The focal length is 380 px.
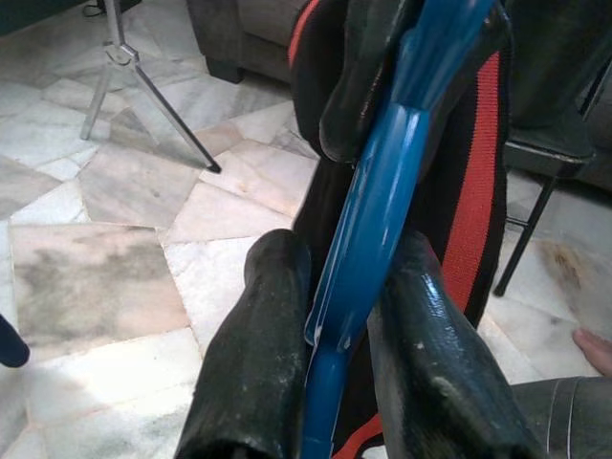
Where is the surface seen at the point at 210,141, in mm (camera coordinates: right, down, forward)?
(-305, -285, 1208)

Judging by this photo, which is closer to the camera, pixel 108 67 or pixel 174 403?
pixel 174 403

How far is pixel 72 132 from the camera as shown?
1.156 meters

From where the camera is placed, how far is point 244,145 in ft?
3.986

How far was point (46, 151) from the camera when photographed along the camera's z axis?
1092mm

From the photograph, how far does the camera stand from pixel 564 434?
0.233m

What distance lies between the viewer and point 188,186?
3.526 ft

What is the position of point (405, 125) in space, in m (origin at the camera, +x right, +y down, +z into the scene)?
(0.017, -0.019, 0.068)

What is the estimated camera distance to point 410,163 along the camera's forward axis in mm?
66

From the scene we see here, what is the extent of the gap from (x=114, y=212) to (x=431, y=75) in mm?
1057

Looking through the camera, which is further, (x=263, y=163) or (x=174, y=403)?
(x=263, y=163)

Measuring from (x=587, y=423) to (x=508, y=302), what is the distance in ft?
2.827

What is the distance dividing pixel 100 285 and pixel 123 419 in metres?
0.304

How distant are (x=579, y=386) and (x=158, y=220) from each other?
936mm

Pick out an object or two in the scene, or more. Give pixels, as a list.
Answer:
- blue hanger (382,190)

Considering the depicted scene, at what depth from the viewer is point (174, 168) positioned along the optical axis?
1.111 m

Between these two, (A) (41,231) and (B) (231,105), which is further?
(B) (231,105)

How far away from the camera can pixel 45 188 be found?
39.66 inches
